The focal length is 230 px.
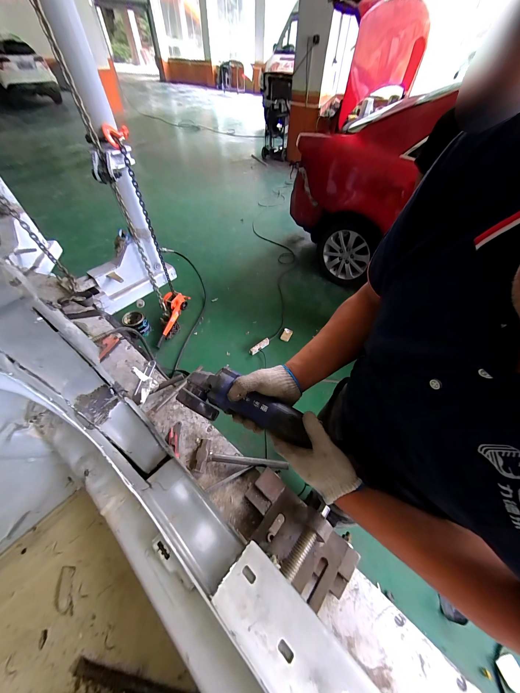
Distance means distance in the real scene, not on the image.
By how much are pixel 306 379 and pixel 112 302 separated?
1.535 metres

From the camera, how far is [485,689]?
80.8 cm

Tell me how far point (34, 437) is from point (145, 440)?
0.223m

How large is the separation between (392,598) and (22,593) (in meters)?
1.301

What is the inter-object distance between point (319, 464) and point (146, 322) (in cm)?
174.1

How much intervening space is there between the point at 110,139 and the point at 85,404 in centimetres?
136.0

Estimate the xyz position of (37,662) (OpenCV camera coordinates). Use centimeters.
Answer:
(-32.1, 45.6, 33.3)

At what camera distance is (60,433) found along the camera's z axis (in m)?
0.418

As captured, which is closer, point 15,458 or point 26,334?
point 26,334

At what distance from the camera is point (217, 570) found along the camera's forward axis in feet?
1.048

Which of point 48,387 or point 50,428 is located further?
point 50,428

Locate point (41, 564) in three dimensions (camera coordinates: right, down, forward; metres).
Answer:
(-0.364, 0.362, 0.384)

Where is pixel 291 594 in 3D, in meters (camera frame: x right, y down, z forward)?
(0.042, 0.329, 0.307)

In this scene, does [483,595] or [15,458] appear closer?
[483,595]

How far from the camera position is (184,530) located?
1.136 feet

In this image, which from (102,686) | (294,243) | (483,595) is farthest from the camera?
(294,243)

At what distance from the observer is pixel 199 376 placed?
0.428 meters

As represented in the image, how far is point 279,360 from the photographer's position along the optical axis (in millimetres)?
1774

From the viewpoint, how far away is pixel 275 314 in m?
2.053

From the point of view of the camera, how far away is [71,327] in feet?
1.110

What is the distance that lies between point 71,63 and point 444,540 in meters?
2.169

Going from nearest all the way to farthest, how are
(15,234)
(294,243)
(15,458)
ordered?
(15,458)
(15,234)
(294,243)

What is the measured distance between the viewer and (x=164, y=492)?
37.6 cm
